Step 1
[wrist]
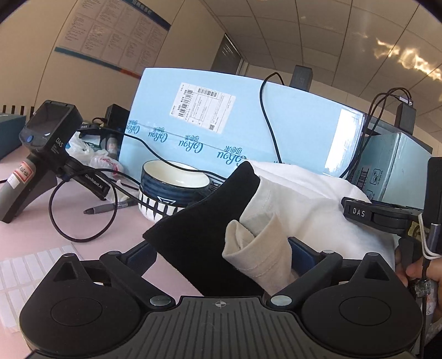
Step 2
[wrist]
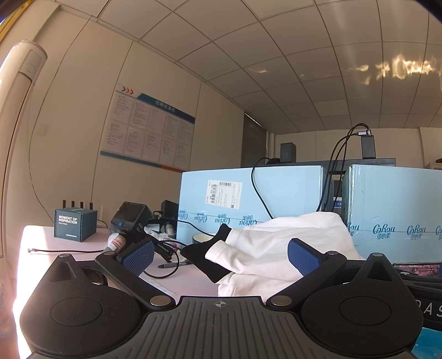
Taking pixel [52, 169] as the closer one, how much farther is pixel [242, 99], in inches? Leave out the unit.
74.8
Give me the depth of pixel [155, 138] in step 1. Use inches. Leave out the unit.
16.6
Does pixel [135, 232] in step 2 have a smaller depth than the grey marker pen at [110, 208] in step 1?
No.
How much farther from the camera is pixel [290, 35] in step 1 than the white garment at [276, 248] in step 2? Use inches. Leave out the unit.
75.6
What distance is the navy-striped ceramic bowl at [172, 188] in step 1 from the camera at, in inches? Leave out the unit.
11.2
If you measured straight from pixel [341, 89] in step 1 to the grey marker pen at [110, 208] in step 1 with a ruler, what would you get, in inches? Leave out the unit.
173.3
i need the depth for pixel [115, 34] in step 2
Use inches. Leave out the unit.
62.8
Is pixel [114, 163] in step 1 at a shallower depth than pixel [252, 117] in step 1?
No.
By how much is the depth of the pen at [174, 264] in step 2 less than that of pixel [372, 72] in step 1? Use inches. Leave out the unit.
62.8
